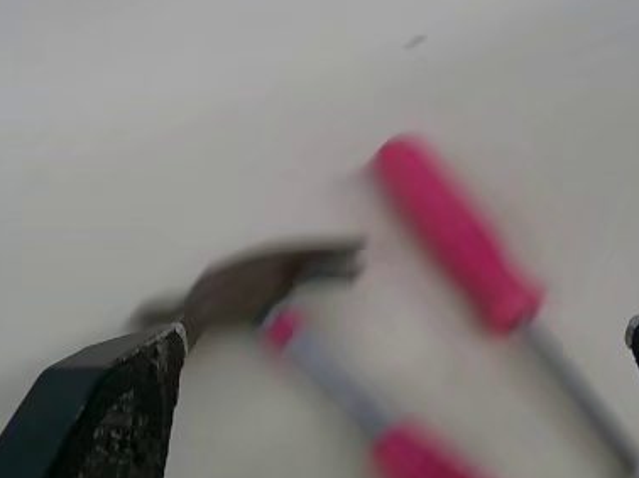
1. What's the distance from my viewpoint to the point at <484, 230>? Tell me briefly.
I'd say 20.3cm.
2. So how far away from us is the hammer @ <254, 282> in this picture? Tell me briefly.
I'd say 19.0cm.
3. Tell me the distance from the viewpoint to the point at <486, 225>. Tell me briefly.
Somewhere near 20.5cm.
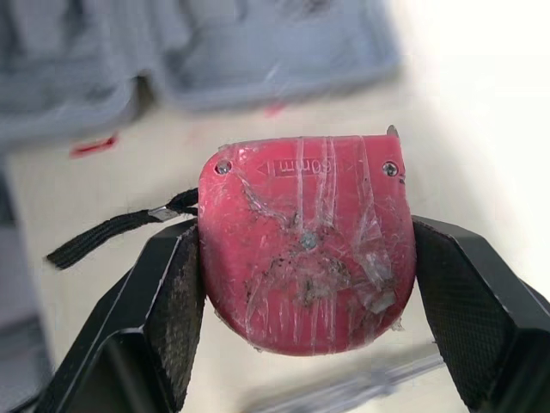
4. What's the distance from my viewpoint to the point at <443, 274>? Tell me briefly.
I'd say 7.8cm.
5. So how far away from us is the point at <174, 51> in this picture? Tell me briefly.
I'd say 14.9cm.
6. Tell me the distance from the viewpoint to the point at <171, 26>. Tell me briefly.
Somewhere near 15.3cm.
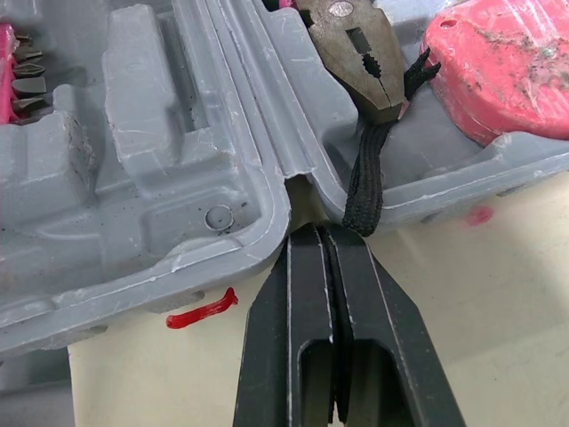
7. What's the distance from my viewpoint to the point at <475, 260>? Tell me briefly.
I'd say 10.2cm.
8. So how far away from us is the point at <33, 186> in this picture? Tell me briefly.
I'd say 9.0cm.
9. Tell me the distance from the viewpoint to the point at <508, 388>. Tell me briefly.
Somewhere near 8.9cm.
